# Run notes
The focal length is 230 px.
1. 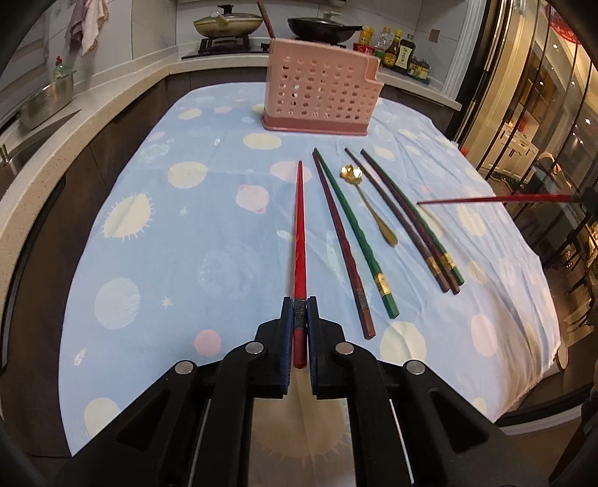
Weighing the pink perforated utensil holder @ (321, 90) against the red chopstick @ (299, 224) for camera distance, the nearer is the red chopstick.
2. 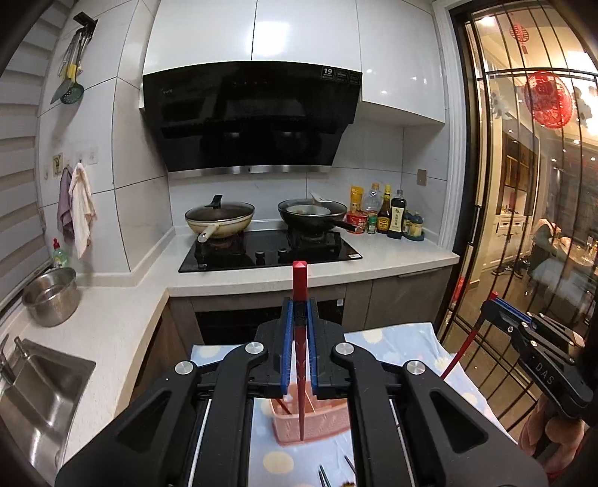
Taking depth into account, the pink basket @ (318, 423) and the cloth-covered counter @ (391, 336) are 38.2 centimeters apart.
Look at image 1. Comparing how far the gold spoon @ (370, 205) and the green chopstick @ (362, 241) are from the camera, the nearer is the green chopstick.
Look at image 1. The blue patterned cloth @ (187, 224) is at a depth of 19.4 centimeters.
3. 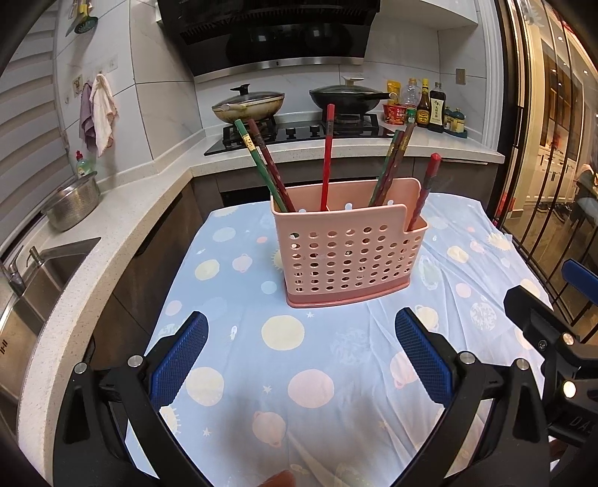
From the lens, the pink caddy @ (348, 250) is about 24.5 centimeters away.
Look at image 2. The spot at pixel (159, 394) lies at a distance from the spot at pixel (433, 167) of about 138.0 centimeters.
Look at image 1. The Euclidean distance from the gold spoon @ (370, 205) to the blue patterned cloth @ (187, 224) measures 19.1 centimeters.
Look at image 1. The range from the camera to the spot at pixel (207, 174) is 23.9 centimeters.
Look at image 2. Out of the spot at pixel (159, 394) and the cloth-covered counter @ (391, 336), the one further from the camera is the cloth-covered counter @ (391, 336).
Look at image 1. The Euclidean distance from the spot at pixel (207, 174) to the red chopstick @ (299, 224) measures 12.6 centimeters.
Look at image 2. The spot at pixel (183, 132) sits 85.5 centimeters from the camera.
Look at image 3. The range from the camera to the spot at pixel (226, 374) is 22.8 centimeters.
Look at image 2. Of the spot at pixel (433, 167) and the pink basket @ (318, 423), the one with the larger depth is the spot at pixel (433, 167).
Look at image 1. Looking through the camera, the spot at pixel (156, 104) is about 52.1 centimeters away.
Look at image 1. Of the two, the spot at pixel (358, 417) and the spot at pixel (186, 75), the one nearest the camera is the spot at pixel (358, 417).
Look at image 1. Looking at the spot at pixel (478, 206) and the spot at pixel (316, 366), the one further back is the spot at pixel (478, 206).
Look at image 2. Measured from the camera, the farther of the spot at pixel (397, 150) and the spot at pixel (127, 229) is the spot at pixel (397, 150).
